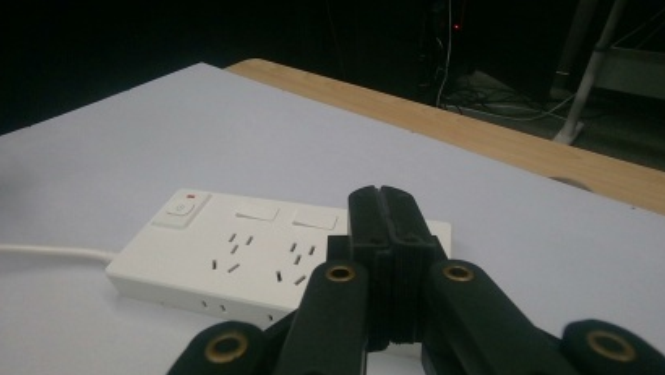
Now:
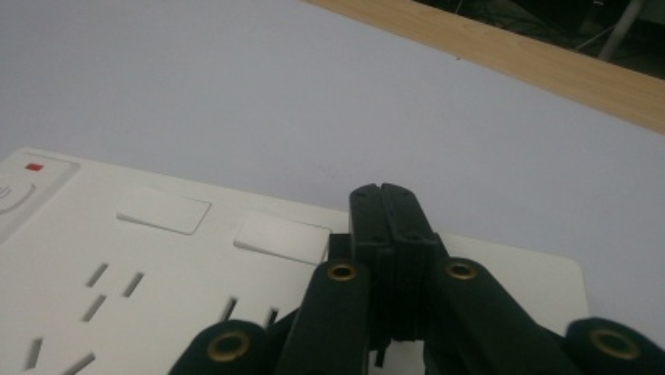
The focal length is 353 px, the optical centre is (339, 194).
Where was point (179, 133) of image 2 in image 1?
[250, 181]
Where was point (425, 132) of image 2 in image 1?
[390, 174]
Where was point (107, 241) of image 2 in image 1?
[234, 225]
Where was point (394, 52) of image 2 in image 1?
[373, 130]
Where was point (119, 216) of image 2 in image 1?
[236, 215]
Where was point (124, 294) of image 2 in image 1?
[246, 244]
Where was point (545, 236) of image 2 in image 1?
[451, 222]
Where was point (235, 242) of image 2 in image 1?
[294, 222]
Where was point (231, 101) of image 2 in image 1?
[277, 163]
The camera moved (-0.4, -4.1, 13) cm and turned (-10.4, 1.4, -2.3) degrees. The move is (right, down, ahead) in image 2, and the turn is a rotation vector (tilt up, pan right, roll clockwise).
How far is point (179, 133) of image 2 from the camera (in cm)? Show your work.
In image 1: (250, 181)
Lens distortion: small
With the camera's turn undone = (250, 181) rotated by (10.4, -1.4, 2.3) degrees = (240, 111)
Parallax in x = 240 − 179 = 61 px
Pixels from centre = 240 − 339 = -99 px
Depth = (focal length × move right − pixels from centre × move ahead) ÷ parallax = (353 × (-0.4) − (-99) × 13) ÷ 61 = (-141.2 − (-1287)) ÷ 61 = 1145.8 ÷ 61 = 18.8 cm
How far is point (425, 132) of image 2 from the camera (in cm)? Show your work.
In image 1: (390, 174)
Lens distortion: small
With the camera's turn undone = (390, 174) rotated by (10.4, -1.4, 2.3) degrees = (385, 110)
Parallax in x = 385 − 425 = -40 px
Pixels from centre = 385 − 339 = 46 px
Depth = (focal length × move right − pixels from centre × move ahead) ÷ parallax = (353 × (-0.4) − 46 × 13) ÷ (-40) = (-141.2 − 598) ÷ (-40) = -739.2 ÷ (-40) = 18.5 cm
